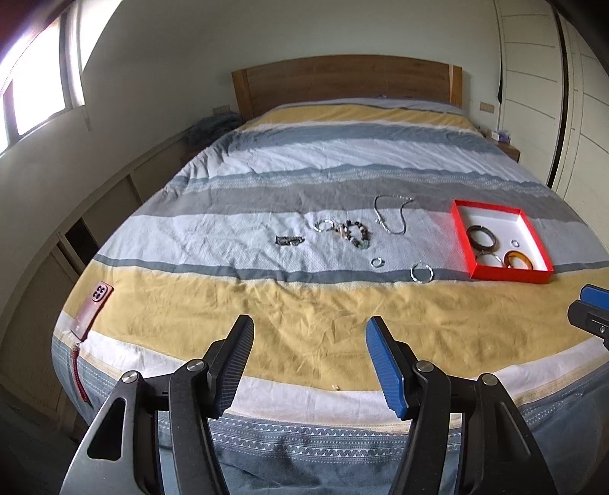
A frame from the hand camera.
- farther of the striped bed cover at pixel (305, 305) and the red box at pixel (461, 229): red box
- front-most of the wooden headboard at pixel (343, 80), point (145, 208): point (145, 208)
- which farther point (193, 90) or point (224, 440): point (193, 90)
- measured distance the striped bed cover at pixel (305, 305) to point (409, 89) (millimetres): 1877
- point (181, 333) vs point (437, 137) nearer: point (181, 333)
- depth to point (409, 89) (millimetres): 1345
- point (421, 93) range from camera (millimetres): 1342
